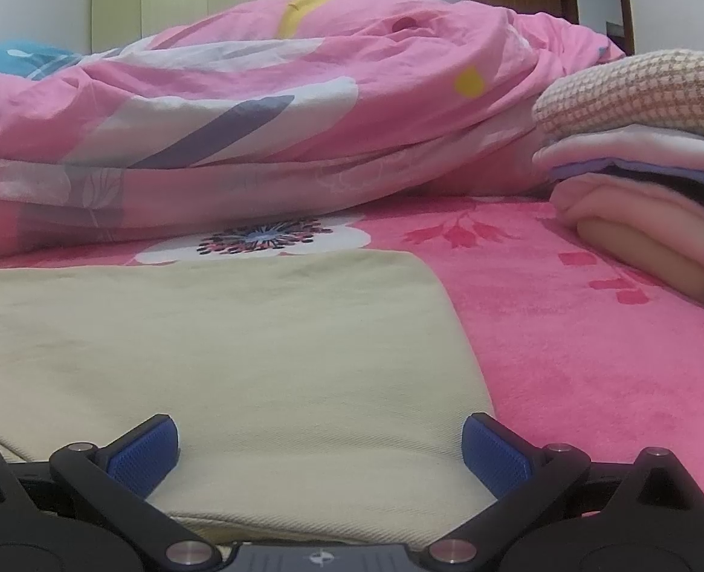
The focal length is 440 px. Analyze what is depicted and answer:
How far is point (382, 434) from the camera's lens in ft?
0.44

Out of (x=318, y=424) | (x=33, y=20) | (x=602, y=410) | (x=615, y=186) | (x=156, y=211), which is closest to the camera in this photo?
(x=318, y=424)

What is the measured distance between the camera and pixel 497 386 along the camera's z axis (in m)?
0.19

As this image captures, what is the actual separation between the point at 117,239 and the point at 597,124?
554 millimetres

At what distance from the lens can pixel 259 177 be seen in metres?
0.49

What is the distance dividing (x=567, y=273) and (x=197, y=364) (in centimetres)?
31.8

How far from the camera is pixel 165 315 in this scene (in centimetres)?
20.7

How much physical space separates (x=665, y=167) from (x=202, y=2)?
239.6 cm

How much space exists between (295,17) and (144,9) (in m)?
1.95

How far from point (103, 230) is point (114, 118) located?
0.456 ft

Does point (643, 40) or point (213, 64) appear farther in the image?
point (643, 40)

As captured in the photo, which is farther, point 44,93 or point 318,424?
point 44,93

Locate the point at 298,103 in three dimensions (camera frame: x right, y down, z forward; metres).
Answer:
(-0.055, -0.196, 0.456)

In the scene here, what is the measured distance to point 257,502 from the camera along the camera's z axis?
0.11 metres

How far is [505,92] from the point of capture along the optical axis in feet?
1.98

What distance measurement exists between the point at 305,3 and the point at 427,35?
7.66 inches

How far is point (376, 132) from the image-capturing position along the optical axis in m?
0.52

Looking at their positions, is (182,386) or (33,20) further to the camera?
(33,20)

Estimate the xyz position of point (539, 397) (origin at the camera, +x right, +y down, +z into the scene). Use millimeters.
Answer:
(80, 46, 176)

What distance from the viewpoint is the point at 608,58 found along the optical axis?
0.72 m

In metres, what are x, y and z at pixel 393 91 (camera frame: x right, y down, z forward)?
(0.051, -0.230, 0.499)

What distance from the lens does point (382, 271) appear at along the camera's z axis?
251 millimetres

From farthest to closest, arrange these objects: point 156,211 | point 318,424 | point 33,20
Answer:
point 33,20, point 156,211, point 318,424
